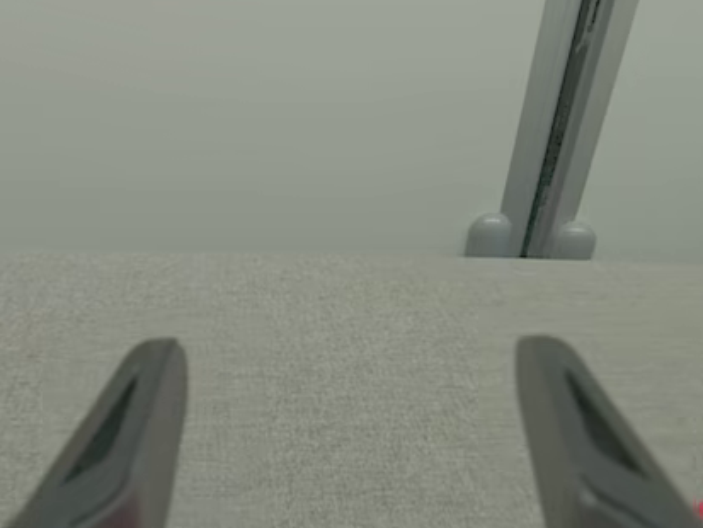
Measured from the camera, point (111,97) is 66 centimeters away.
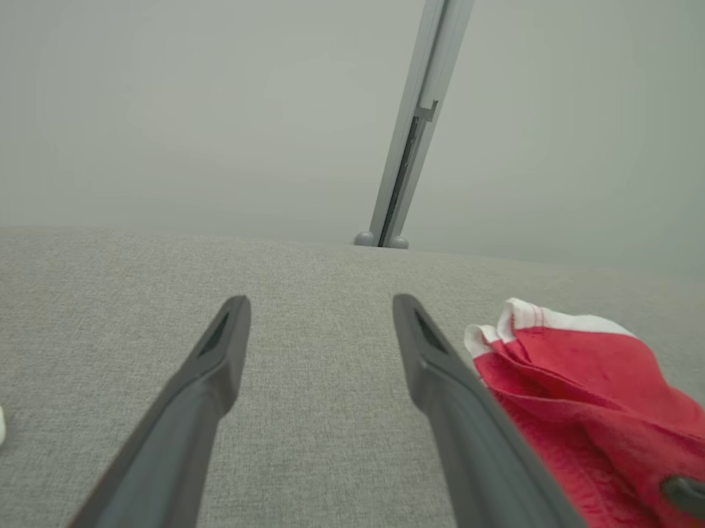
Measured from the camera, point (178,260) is 32 centimeters away.
